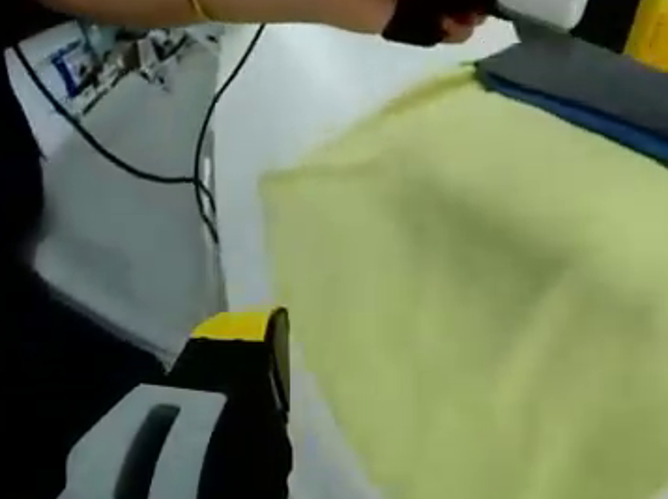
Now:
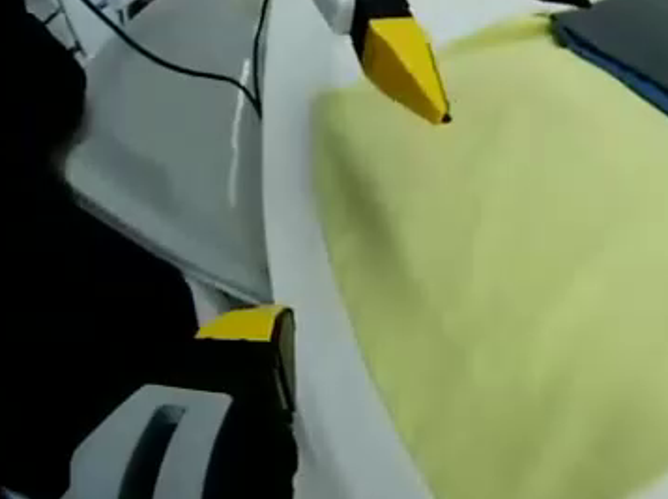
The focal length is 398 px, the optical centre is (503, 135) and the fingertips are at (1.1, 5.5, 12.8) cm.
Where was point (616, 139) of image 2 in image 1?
[550, 168]
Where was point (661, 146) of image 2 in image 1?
[597, 166]
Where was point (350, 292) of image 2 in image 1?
[313, 354]
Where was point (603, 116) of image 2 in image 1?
[535, 149]
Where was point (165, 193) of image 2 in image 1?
[132, 285]
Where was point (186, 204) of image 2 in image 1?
[154, 295]
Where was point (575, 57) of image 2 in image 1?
[502, 98]
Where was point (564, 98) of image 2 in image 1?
[494, 139]
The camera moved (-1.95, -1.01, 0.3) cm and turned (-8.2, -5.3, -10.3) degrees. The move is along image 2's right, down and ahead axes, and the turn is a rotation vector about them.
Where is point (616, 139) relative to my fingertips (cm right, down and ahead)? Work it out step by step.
In image 1: (550, 168)
Lens distortion: too large to triangulate
Depth: about 25.4 cm
Right of the camera: about 7.4 cm
Down from the camera: about 0.2 cm
Offset = (right, down, depth) - fingertips = (7.4, 0.2, 25.4) - (1.1, 5.5, 12.8) = (6.3, -5.3, 12.6) cm
Between the fingers? no
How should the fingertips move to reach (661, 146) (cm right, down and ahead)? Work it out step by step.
In image 1: (597, 166)
Lens distortion: too large to triangulate
Depth: about 24.4 cm
Right of the camera: about 10.2 cm
Down from the camera: about 0.7 cm
Offset = (right, down, depth) - fingertips = (10.2, 0.7, 24.4) - (1.1, 5.5, 12.8) = (9.1, -4.8, 11.6) cm
Between the fingers? no
